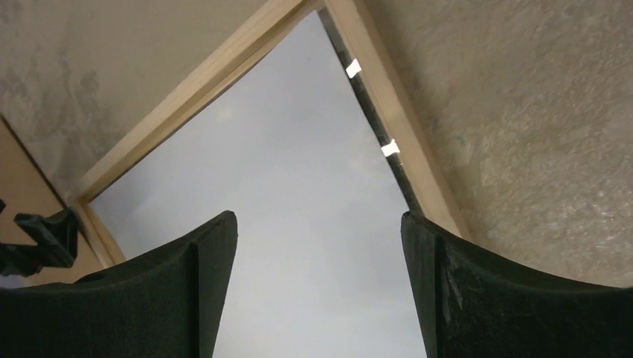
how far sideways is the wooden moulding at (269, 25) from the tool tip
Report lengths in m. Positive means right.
-0.033
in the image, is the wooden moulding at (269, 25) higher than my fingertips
yep
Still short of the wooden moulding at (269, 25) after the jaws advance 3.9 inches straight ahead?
yep
